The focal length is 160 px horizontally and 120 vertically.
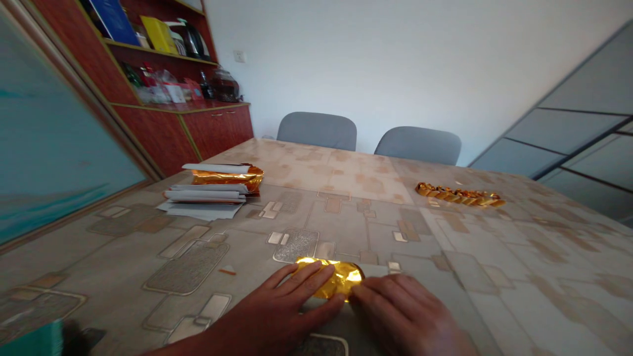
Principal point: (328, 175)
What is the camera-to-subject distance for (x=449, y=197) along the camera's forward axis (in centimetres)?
46.0

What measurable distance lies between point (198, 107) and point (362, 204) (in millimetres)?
1697

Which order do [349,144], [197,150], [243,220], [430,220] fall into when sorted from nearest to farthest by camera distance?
1. [243,220]
2. [430,220]
3. [349,144]
4. [197,150]

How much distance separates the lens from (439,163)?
76.2cm

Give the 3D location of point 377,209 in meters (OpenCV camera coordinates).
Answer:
(0.121, 0.111, 0.387)

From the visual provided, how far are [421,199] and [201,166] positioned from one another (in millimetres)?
579

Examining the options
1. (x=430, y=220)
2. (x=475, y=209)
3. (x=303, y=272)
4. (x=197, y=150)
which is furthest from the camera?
(x=197, y=150)

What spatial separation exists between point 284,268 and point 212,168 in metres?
0.308

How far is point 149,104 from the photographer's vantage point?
2.999 ft

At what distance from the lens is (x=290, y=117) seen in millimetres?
753

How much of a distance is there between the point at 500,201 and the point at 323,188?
51.8 centimetres

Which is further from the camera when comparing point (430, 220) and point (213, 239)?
point (430, 220)

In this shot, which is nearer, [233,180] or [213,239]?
[213,239]

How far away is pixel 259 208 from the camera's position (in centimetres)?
34.1

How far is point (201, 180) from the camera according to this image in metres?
0.370

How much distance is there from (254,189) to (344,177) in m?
0.270

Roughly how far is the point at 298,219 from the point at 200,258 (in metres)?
0.166

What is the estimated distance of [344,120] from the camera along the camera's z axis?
77.6 cm

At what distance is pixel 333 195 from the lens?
41.7 centimetres

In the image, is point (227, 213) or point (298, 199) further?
point (298, 199)

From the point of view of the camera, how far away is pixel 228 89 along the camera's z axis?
133.6 cm

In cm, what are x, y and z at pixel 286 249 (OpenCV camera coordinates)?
(-7.2, 16.6, 26.4)

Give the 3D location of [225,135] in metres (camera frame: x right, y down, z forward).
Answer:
(-0.893, -0.469, 1.342)
